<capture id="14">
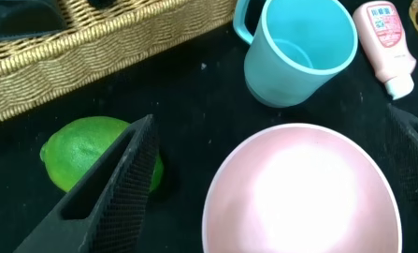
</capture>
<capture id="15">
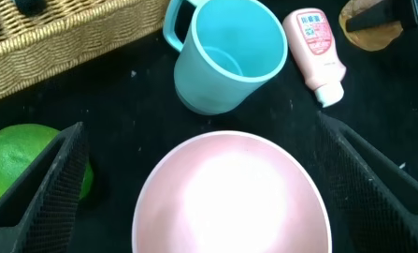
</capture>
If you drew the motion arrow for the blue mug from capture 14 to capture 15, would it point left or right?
Left
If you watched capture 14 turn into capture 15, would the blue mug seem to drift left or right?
Left
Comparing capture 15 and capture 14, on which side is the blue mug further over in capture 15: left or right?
Left
